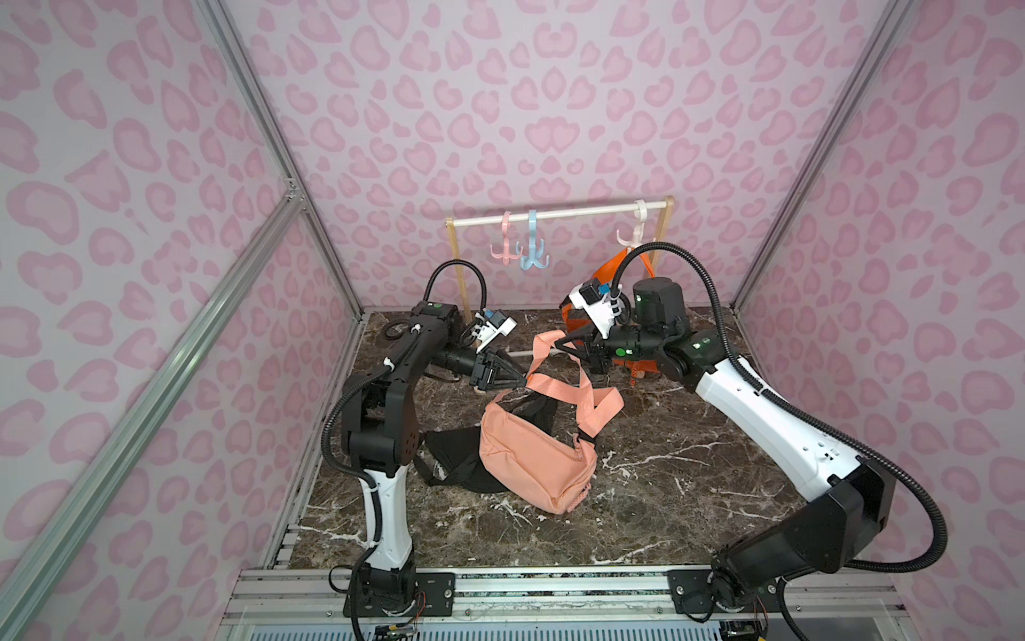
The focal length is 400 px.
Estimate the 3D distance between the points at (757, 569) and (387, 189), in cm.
106.0
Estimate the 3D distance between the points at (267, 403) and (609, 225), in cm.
92.1
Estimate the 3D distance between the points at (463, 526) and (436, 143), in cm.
83.8
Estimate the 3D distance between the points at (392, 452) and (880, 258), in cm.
96.0
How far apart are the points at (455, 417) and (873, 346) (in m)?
0.913
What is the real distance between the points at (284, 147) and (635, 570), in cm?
114.5
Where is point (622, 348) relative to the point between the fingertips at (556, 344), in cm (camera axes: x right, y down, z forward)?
10.0, 0.6, -8.5
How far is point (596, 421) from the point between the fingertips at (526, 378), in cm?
16.0
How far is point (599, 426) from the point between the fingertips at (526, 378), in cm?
17.1
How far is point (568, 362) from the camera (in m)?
1.099
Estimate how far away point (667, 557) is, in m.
0.793
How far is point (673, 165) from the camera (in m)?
0.940
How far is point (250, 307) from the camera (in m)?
0.830
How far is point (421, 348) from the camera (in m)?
0.636
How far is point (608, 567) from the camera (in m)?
0.781
